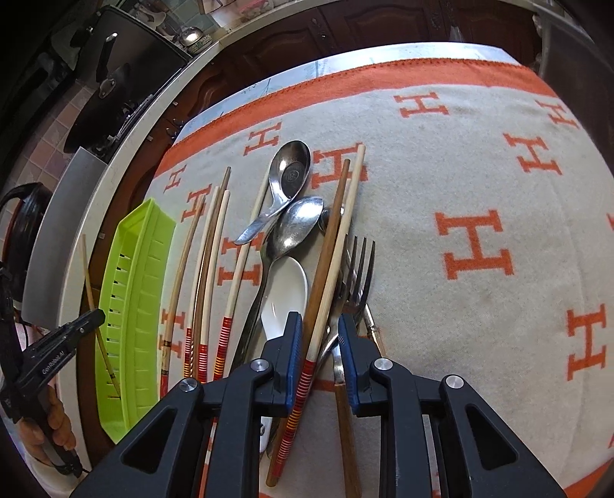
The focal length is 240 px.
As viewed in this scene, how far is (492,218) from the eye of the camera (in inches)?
4.80

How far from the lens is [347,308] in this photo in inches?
5.46

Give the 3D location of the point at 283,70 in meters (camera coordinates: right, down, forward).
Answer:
(-0.120, -0.687, 0.618)

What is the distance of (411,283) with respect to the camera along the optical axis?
13.2 centimetres

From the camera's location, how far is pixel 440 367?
110mm

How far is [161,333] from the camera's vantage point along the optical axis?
205 millimetres

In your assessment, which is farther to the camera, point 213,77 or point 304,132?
point 213,77

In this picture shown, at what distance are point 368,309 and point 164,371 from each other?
0.681 feet

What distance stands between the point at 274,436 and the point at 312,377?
2.08 inches

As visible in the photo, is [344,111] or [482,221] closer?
[482,221]

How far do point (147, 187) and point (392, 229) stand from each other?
50.4cm

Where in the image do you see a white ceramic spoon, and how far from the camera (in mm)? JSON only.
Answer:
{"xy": [285, 290], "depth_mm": 156}

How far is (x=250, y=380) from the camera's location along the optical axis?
7.0cm

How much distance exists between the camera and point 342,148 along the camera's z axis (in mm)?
187

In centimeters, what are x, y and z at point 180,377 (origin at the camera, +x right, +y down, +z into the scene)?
(-13.1, 10.9, 17.7)

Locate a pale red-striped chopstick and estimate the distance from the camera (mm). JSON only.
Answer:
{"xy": [333, 268], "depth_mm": 144}

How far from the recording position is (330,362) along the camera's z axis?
13.3 centimetres

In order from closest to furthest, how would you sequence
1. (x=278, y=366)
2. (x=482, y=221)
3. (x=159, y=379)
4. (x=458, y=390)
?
(x=458, y=390) → (x=278, y=366) → (x=482, y=221) → (x=159, y=379)

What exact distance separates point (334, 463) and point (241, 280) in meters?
0.152
